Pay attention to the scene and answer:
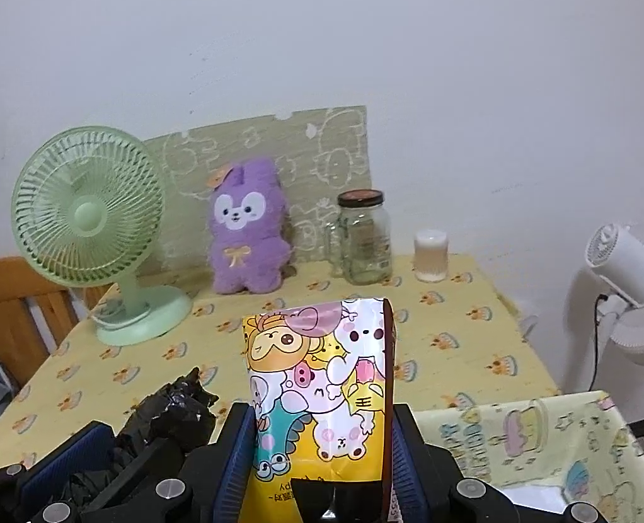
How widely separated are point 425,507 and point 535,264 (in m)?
0.755

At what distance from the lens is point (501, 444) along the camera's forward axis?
0.211 m

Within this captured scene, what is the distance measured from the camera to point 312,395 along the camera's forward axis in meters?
0.106

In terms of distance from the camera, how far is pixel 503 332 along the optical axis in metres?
0.443

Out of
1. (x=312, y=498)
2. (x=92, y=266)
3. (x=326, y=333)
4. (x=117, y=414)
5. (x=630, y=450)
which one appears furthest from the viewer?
(x=92, y=266)

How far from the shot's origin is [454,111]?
0.611 meters

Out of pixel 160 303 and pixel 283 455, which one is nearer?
pixel 283 455

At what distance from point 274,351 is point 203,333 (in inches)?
17.50

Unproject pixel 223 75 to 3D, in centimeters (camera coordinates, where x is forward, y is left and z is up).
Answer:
(60.3, 16.6, 32.6)

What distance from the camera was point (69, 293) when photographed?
2.472ft

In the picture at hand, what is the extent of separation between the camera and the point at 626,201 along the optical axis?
63.2 centimetres

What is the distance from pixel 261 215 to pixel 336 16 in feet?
1.195

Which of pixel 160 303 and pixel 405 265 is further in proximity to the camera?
pixel 405 265

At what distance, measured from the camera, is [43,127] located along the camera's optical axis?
2.043 feet

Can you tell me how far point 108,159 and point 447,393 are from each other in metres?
0.470

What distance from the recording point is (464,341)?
0.435 metres

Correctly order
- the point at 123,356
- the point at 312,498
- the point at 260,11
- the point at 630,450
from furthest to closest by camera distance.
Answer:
the point at 260,11 > the point at 123,356 > the point at 630,450 > the point at 312,498

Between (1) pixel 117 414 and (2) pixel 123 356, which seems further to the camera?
(2) pixel 123 356

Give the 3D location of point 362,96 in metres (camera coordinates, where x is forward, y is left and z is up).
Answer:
(0.613, -0.067, 0.279)

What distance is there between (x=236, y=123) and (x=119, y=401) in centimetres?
47.8

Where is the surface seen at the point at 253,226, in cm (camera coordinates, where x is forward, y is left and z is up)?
(60.2, 10.7, 5.6)

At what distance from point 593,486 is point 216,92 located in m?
0.717

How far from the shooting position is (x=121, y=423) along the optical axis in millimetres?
361
